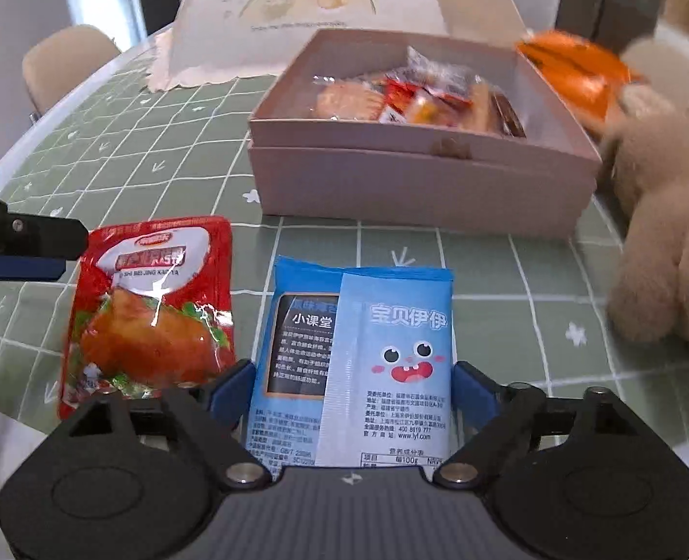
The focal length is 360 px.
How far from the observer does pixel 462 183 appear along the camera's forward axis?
0.19 metres

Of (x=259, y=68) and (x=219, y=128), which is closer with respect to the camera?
(x=219, y=128)

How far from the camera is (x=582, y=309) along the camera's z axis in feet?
0.58

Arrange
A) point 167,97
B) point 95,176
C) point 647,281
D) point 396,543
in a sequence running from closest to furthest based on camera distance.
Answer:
point 396,543
point 647,281
point 95,176
point 167,97

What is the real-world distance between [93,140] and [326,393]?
15.46 inches

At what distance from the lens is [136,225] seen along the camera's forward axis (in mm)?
201

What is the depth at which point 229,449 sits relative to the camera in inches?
2.49

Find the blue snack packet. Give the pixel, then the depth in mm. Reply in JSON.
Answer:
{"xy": [355, 365], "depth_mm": 136}

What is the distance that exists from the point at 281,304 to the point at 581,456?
5.38 inches

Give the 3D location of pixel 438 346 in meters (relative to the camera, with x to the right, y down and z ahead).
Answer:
(0.038, 0.027, 0.143)

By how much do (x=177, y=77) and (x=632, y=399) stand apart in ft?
1.84

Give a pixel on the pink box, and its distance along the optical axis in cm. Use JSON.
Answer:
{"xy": [420, 181], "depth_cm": 19.0}

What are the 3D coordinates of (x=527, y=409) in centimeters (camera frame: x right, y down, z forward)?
(4.5, 3.2, 7.8)

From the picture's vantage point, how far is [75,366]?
144 mm

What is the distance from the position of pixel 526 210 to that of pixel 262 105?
0.546 ft

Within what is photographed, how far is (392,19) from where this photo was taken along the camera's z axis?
0.34 m

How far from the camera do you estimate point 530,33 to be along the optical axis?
53.6 cm

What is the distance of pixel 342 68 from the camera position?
312 millimetres

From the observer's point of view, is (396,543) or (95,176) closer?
(396,543)
